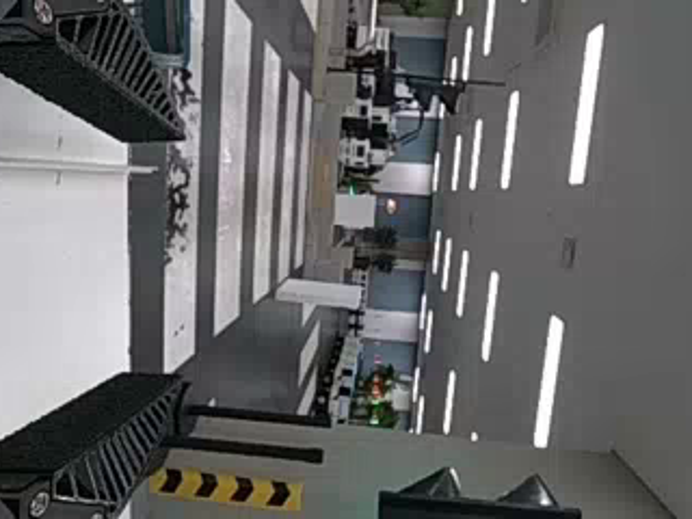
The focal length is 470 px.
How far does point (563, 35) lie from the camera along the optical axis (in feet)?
14.779

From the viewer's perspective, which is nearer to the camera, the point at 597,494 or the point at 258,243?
the point at 597,494

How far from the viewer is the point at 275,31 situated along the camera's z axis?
4134 millimetres

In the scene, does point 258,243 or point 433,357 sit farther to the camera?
point 433,357

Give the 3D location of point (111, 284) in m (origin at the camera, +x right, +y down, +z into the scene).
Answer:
(-0.319, 0.034, 0.636)

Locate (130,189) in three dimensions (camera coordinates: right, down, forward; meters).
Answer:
(-0.939, -0.307, 2.043)

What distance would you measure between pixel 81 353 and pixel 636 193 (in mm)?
3283

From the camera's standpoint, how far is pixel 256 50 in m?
3.618

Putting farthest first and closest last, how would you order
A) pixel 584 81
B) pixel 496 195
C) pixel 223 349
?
pixel 496 195
pixel 584 81
pixel 223 349

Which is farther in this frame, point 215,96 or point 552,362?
point 552,362

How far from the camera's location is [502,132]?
6.608 m

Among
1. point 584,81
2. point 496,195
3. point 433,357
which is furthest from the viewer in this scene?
point 433,357

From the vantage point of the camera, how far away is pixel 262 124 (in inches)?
156.27

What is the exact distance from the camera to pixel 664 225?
264.8 cm

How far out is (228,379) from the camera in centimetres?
360.3

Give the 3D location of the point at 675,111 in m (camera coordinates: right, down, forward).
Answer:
(1.876, -0.845, 2.631)

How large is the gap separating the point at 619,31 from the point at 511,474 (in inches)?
124.41

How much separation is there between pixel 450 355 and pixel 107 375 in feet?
28.832

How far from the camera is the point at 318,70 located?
6134mm

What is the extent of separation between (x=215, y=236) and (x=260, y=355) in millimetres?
1819

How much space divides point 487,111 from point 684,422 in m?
6.272

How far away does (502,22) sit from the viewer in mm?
7025

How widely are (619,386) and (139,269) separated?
293.6 centimetres
